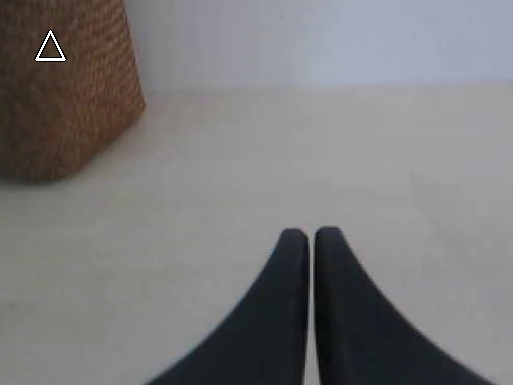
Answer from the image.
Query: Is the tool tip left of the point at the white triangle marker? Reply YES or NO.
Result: NO
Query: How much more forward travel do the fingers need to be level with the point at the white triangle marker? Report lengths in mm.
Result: 357 mm
